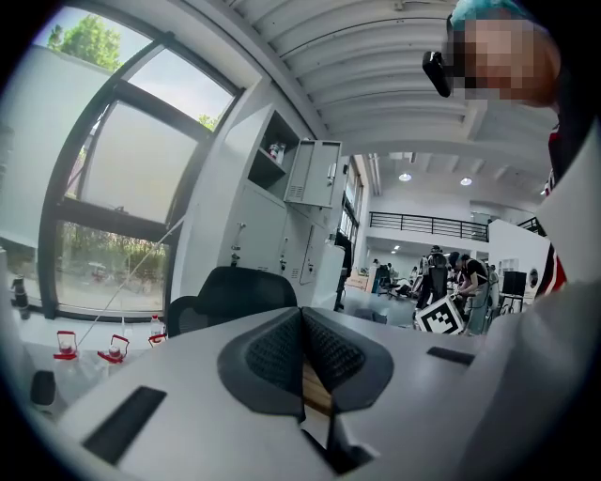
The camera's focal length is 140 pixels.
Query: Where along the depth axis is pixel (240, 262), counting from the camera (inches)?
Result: 22.1 inches
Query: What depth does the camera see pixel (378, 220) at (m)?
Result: 5.925 meters
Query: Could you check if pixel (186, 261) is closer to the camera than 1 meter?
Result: Yes
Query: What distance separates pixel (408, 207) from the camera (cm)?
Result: 517.1 centimeters
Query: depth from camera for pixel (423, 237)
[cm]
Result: 487.0 centimeters
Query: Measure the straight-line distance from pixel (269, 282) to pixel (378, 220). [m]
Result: 6.531 meters
